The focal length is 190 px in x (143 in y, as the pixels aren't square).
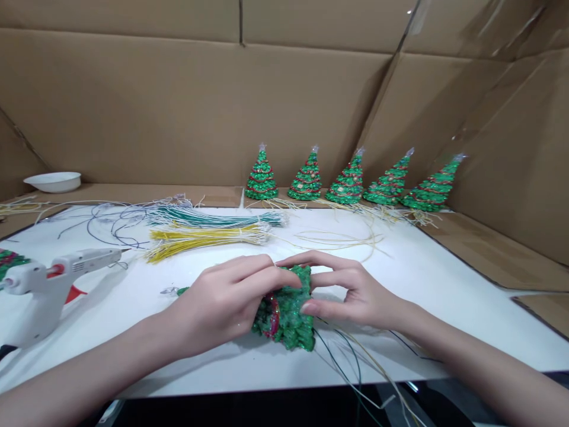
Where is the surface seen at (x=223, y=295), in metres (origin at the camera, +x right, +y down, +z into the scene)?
(-0.042, 0.074, 0.123)

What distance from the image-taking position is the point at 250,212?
1.553ft

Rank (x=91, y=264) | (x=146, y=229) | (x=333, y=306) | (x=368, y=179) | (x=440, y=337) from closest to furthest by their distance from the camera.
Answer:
(x=333, y=306)
(x=440, y=337)
(x=91, y=264)
(x=146, y=229)
(x=368, y=179)

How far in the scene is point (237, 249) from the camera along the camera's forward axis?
1.125 ft

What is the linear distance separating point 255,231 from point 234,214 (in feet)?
0.447

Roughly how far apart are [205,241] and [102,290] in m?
0.162

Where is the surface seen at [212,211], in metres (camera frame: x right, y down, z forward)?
(-0.183, -0.007, 0.452)

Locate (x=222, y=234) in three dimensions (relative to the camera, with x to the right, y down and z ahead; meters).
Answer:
(-0.117, 0.053, 0.336)

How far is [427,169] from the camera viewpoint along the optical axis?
70.6 centimetres

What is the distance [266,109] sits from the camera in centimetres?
51.4

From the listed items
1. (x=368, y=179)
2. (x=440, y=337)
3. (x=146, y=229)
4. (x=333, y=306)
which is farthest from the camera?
(x=368, y=179)

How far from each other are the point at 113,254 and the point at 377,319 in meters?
0.338

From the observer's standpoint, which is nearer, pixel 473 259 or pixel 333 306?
pixel 333 306

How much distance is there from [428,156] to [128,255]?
90.1cm

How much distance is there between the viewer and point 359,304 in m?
0.178

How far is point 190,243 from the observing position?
1.038ft

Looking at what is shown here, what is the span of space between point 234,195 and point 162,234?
28.1 cm

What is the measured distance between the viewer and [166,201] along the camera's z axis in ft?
1.499

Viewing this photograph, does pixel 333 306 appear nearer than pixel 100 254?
Yes

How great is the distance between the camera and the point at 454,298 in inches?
11.84

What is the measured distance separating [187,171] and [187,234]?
36.7 centimetres

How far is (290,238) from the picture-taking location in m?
0.391

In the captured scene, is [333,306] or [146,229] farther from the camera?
[146,229]
